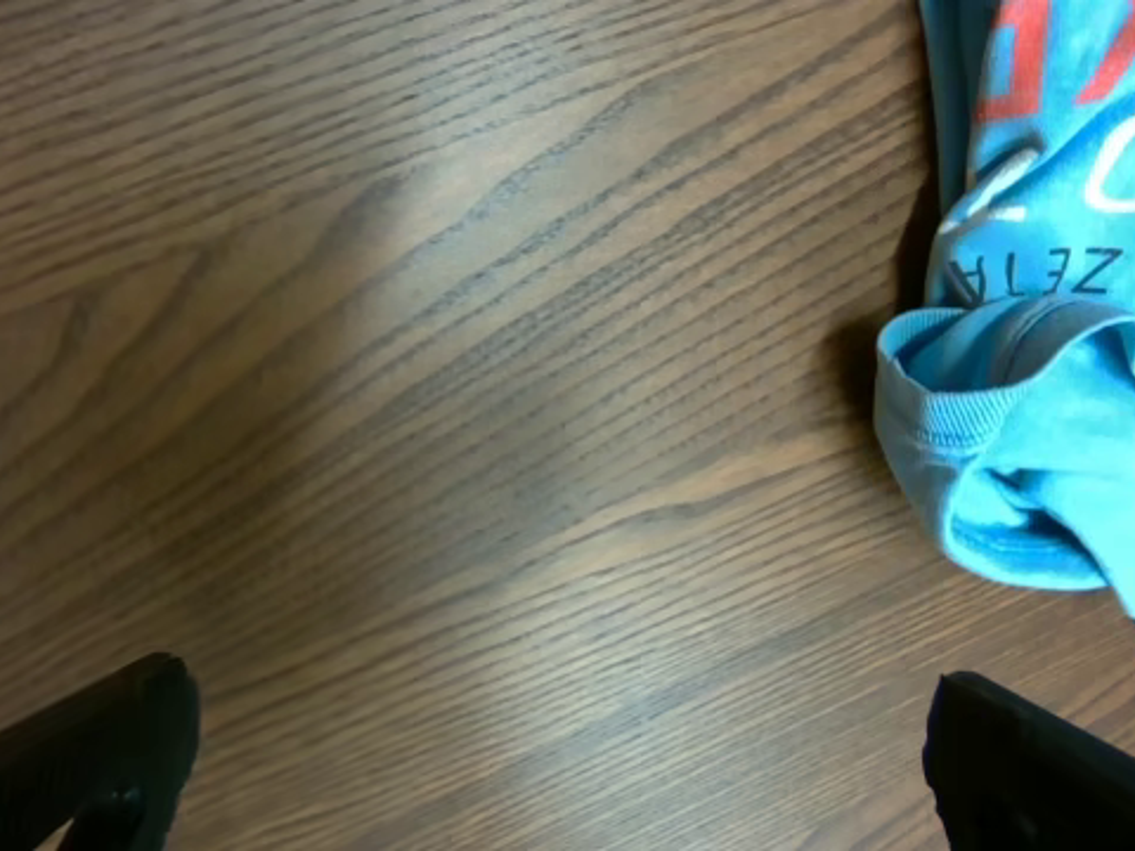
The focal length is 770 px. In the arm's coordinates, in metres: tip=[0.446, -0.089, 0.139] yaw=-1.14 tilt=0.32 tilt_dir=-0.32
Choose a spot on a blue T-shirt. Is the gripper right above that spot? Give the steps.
Blue T-shirt: pixel (1098, 464)
Where the gripper would land: (457, 434)
Gap right in the image ~ 0.192 m
Gap up in the image ~ -0.007 m
Image right, in the arm's axes = (cos(yaw), sin(yaw)) = (cos(-1.14), sin(-1.14)) = (0.418, -0.909)
Image up, in the arm's axes = (-sin(yaw), cos(yaw)) = (0.909, 0.418)
Move = gap right * image right + gap up * image up = 0.192 * (0.418, -0.909) + (-0.007) * (0.909, 0.418) = (0.074, -0.177) m
Target = tip + move = (0.446, -0.089) + (0.074, -0.177) = (0.520, -0.266) m
Length of the move = sqrt(0.074**2 + (-0.177)**2) = 0.192 m
Lined up (within 0.02 m)? 0.192 >= 0.02, so no
